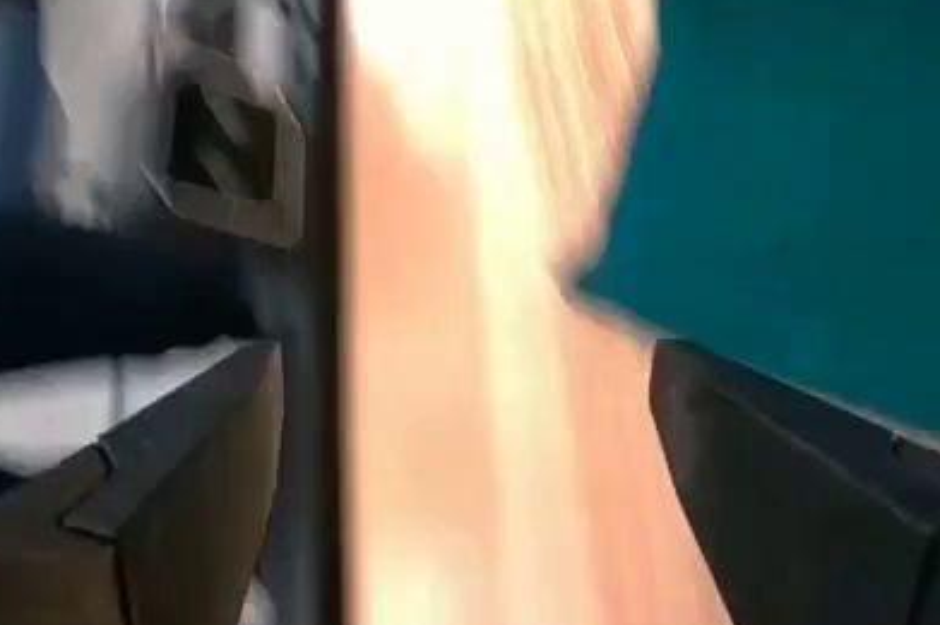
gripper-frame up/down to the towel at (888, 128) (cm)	up by 2.8
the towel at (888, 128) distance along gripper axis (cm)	3.6
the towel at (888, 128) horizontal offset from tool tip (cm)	right by 7.2
